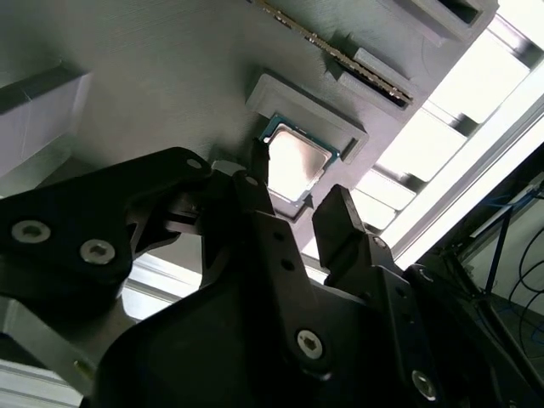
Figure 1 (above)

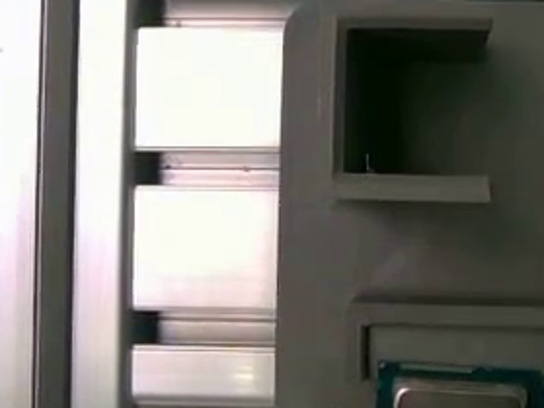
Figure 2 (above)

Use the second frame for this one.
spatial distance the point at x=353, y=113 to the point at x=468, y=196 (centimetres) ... 3.1
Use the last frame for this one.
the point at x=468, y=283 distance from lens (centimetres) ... 18.0
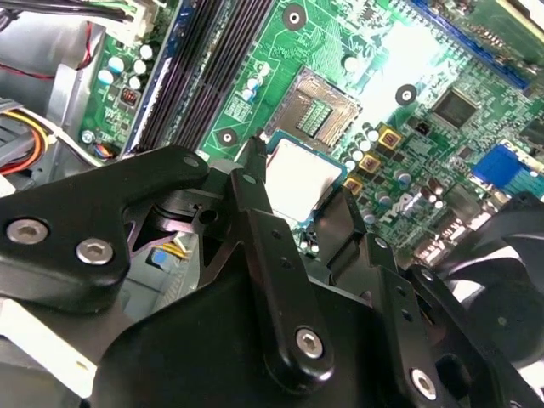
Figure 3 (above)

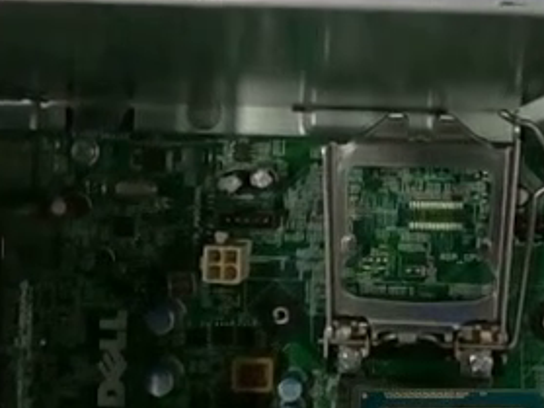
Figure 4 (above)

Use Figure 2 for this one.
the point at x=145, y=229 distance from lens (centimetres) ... 20.3
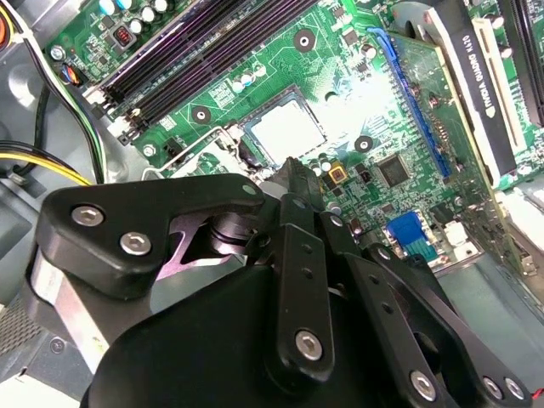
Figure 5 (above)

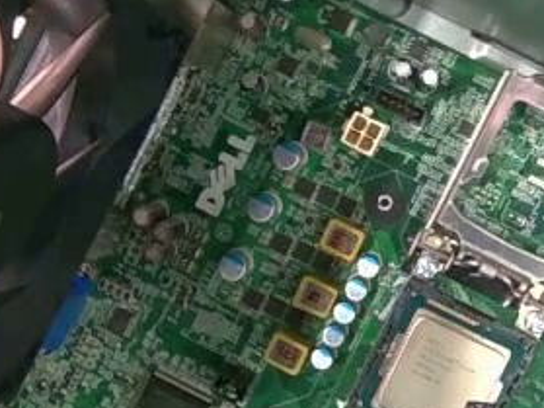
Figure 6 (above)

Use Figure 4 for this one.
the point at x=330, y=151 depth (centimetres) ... 21.3
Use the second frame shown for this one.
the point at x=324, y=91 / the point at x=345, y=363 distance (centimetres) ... 6.4
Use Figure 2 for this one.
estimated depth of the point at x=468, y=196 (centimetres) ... 14.3
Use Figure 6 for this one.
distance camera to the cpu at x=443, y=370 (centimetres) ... 22.1
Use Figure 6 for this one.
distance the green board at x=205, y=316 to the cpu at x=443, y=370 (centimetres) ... 7.2
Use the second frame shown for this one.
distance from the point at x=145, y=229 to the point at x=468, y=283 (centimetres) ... 8.2
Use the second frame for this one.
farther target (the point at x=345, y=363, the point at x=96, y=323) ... point at x=96, y=323
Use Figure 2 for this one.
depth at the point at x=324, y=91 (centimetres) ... 14.8
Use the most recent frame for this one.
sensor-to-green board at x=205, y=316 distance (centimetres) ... 23.9
